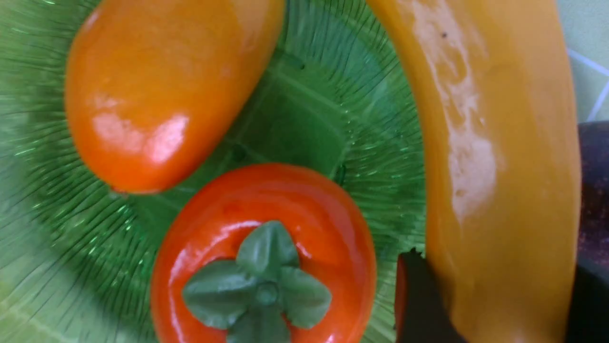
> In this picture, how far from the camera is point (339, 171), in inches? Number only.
8.3
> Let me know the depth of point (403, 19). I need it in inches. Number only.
3.6
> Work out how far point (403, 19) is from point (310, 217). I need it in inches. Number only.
2.8
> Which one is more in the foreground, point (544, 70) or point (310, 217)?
point (544, 70)
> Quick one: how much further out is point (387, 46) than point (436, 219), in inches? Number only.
4.0
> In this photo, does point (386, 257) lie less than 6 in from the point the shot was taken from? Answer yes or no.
no
